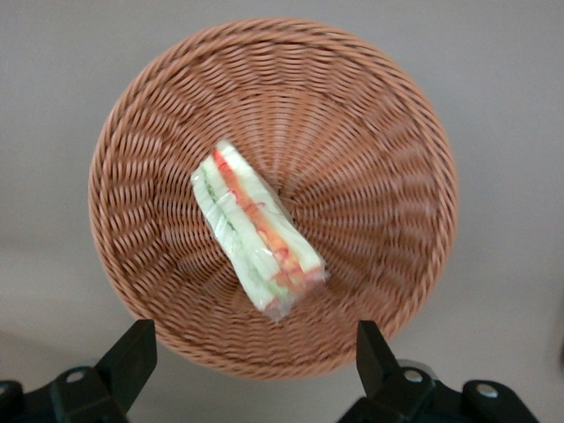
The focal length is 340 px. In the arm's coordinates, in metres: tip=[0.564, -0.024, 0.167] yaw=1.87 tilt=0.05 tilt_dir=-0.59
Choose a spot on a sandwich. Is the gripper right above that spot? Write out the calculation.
Sandwich: pixel (256, 233)
Spot straight below the gripper: (265, 293)
Offset right in the picture ~ -0.008 m
Offset up in the picture ~ 0.030 m
Picture right, in the arm's axes = (cos(yaw), sin(yaw)) = (cos(1.87), sin(1.87)) = (-0.295, 0.956)
Picture up, in the arm's axes = (-sin(yaw), cos(yaw)) = (-0.956, -0.295)
Move = offset right * picture right + offset up * picture up = -0.008 * (-0.295, 0.956) + 0.030 * (-0.956, -0.295) = (-0.026, -0.016) m
Target = tip + move = (0.564, -0.024) + (-0.026, -0.016) = (0.538, -0.040) m
Length of the move = sqrt((-0.026)**2 + (-0.016)**2) = 0.031 m
Lined up (within 0.02 m)? 0.031 >= 0.02, so no
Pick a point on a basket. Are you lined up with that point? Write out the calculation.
Basket: pixel (388, 133)
Spot straight below the gripper: (265, 293)
Offset right in the picture ~ 0.095 m
Offset up in the picture ~ 0.094 m
Picture right, in the arm's axes = (cos(yaw), sin(yaw)) = (cos(1.87), sin(1.87)) = (-0.295, 0.956)
Picture up, in the arm's axes = (-sin(yaw), cos(yaw)) = (-0.956, -0.295)
Move = offset right * picture right + offset up * picture up = 0.095 * (-0.295, 0.956) + 0.094 * (-0.956, -0.295) = (-0.118, 0.063) m
Target = tip + move = (0.564, -0.024) + (-0.118, 0.063) = (0.446, 0.039) m
Length of the move = sqrt((-0.118)**2 + 0.063**2) = 0.134 m
Lined up (within 0.02 m)? 0.134 >= 0.02, so no
